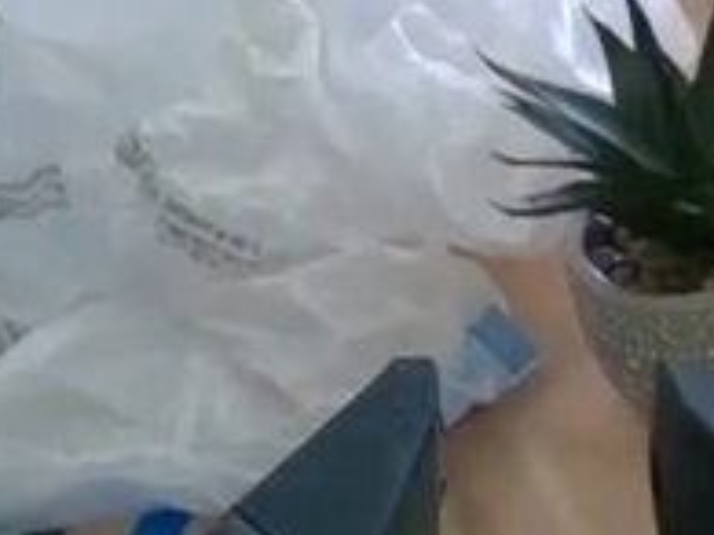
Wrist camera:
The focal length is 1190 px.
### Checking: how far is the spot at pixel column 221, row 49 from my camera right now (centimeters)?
43.6

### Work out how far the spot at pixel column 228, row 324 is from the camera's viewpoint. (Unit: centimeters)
42.8

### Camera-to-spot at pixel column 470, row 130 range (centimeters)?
41.1

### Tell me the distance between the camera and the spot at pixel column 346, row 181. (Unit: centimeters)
41.4

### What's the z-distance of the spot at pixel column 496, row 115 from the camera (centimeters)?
41.3

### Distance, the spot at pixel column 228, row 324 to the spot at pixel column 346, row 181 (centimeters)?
6.7

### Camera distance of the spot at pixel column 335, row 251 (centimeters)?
41.5

